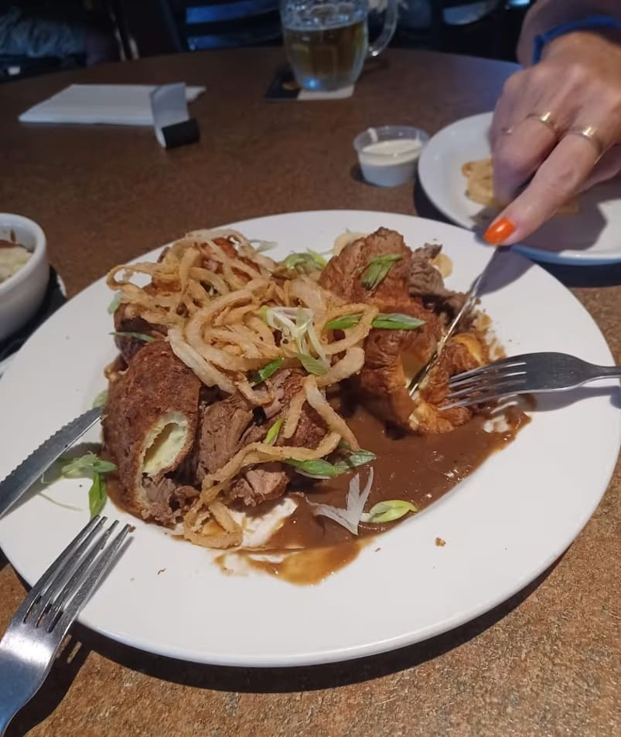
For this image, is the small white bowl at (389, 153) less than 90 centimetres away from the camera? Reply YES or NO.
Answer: YES
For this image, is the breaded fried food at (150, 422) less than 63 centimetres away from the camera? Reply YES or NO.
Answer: YES
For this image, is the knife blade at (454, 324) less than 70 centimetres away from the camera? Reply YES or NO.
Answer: YES
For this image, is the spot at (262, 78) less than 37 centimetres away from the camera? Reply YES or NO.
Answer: NO
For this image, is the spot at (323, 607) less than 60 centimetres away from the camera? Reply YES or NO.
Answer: YES
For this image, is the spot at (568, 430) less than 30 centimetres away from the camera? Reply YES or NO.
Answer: NO
